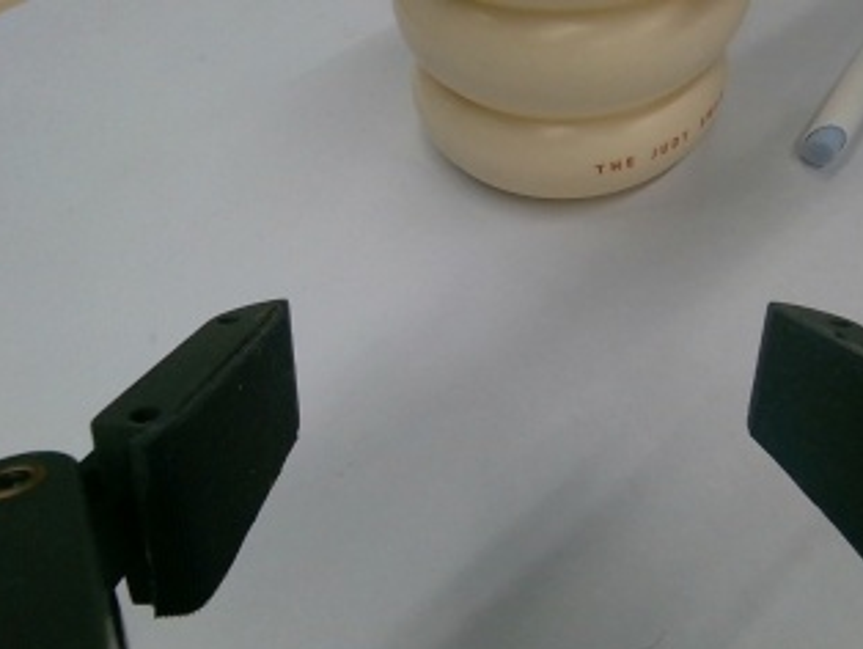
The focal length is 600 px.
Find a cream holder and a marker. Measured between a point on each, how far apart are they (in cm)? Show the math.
Cream holder: at (570, 89), depth ≈ 15.2 cm
Marker: at (847, 105), depth ≈ 19.3 cm
Offset in the image plane ≈ 9.7 cm
Depth offset = 19.3 − 15.2 = 4.1 cm
Straight-line distance = √(offset in the image plane² + depth offset²) = √(9.7² + 4.1²) = 10.5 cm
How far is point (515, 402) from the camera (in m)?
0.16
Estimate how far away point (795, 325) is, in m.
0.09
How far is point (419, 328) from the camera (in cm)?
17.8
